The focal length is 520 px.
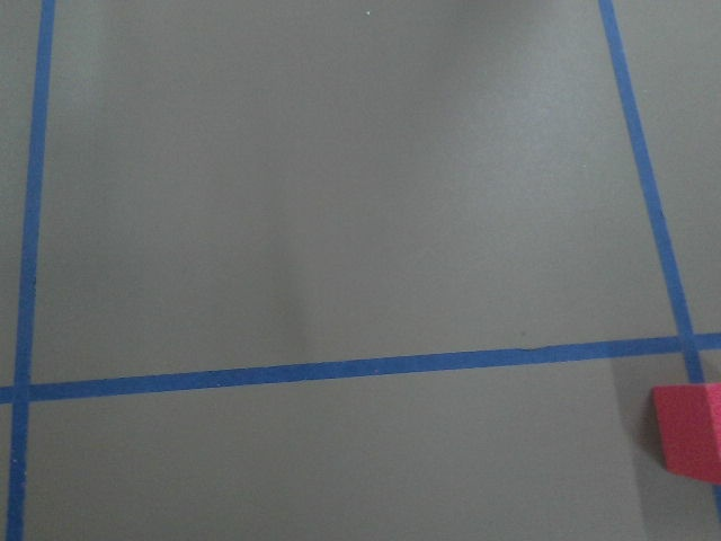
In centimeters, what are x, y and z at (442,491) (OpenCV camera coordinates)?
(4.7, 12.5, 29.9)

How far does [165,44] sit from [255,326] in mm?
209

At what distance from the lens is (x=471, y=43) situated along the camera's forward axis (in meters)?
0.36

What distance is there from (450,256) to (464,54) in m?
0.14

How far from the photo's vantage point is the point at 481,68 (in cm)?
35.9

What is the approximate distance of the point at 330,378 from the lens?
0.31 meters

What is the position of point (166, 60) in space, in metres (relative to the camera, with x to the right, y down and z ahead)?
(-0.134, -0.147, 0.361)

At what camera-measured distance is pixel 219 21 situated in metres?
0.37

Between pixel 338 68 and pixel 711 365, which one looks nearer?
pixel 711 365

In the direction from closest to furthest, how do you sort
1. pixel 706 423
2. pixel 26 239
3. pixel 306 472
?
1. pixel 706 423
2. pixel 306 472
3. pixel 26 239

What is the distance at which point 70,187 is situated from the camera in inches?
13.41

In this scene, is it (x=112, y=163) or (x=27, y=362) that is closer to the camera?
(x=27, y=362)

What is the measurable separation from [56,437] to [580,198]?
13.90 inches

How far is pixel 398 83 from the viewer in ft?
1.17

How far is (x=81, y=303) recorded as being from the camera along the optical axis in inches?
12.75

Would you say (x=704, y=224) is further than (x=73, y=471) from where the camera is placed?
Yes

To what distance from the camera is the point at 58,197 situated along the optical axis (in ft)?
1.11

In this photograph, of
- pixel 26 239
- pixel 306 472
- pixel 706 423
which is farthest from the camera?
pixel 26 239

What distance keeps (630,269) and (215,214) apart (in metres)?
0.27

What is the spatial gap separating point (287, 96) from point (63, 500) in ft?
0.93

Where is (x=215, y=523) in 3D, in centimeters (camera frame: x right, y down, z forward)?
(-8.2, 14.2, 29.6)

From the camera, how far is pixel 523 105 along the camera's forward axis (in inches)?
13.88

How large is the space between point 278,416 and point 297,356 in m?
0.04
